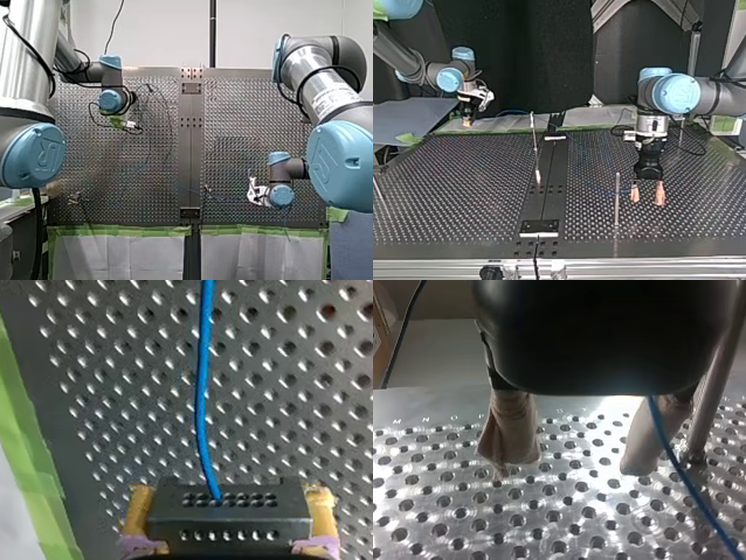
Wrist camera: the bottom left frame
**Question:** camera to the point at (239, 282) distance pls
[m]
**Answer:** 0.236 m, roughly.

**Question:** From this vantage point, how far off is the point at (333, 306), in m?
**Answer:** About 0.227 m from the camera.

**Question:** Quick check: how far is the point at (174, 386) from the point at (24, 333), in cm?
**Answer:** ~10.1 cm

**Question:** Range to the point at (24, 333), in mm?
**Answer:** Looks like 300 mm.

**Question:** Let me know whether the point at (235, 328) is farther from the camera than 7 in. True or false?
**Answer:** true

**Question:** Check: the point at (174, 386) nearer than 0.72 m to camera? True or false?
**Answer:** true

